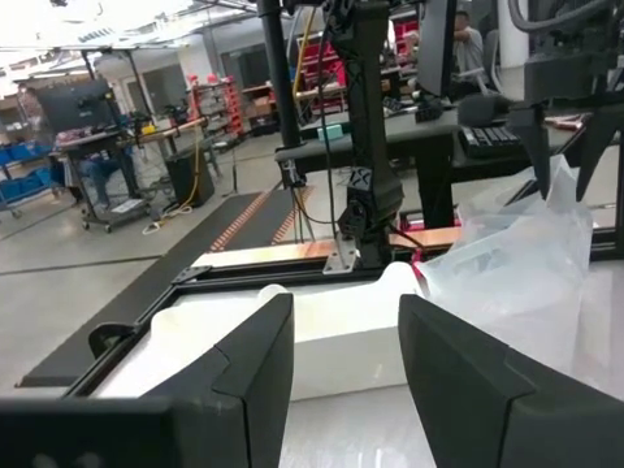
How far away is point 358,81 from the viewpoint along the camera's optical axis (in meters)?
0.54

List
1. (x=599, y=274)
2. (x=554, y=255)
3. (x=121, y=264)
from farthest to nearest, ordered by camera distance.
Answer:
(x=121, y=264) > (x=599, y=274) > (x=554, y=255)

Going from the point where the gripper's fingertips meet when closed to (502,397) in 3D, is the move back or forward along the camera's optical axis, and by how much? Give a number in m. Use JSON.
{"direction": "back", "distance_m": 0.050}

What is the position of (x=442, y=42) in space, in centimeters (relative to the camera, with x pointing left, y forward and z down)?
(-21.5, 69.5, -31.6)

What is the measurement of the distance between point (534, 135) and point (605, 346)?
0.26 meters

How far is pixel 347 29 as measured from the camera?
20.15 inches

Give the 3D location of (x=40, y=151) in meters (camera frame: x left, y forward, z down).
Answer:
(3.290, 5.048, -1.001)

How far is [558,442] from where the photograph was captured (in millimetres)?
48

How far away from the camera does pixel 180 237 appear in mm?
3871

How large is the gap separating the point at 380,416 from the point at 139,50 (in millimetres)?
5507

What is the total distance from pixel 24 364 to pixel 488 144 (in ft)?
8.58

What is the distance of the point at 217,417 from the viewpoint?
4.7 centimetres

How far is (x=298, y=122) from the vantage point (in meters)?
1.09

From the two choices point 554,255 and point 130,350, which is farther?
point 130,350

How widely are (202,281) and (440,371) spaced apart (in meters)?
0.74

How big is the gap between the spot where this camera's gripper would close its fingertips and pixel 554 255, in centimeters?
35.6

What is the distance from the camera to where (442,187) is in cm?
106.4

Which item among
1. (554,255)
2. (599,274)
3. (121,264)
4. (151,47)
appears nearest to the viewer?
(554,255)

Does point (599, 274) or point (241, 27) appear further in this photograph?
point (241, 27)

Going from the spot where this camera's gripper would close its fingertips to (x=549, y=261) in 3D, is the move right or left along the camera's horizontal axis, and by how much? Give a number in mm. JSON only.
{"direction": "right", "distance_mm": 212}

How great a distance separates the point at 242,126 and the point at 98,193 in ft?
6.10

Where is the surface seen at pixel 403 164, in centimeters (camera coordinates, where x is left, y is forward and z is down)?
(-23.4, 108.4, -17.8)

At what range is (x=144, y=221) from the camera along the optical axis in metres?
4.60

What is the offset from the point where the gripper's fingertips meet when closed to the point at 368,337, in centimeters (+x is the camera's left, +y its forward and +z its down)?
(-4.9, 32.5, 8.7)

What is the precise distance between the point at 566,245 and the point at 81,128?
4.87 meters

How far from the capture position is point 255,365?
0.07 m

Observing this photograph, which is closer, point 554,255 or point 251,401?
point 251,401
